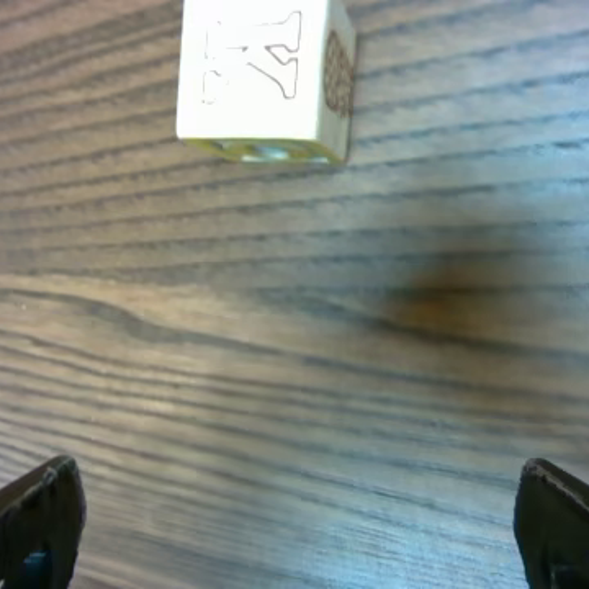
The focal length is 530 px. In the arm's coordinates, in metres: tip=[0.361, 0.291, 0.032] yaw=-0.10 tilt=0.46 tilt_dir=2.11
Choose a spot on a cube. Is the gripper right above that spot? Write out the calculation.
Cube: pixel (265, 82)
Going straight down, the gripper lands at: (341, 423)
Error right in the image ≈ -0.008 m
Error up in the image ≈ 0.075 m
Image right, in the arm's axes = (cos(yaw), sin(yaw)) = (cos(-0.10), sin(-0.10)) = (0.995, -0.100)
Image up, in the arm's axes = (-sin(yaw), cos(yaw)) = (0.100, 0.995)
Move = error right · image right + error up · image up = -0.008 · (0.995, -0.100) + 0.075 · (0.100, 0.995) = (0.000, 0.075) m
Goal = tip + move = (0.361, 0.291) + (0.000, 0.075) = (0.361, 0.366) m
Length of the move = √(0.000² + 0.075²) = 0.075 m
Lined up (within 0.02 m)? 0.075 ≥ 0.02, so no
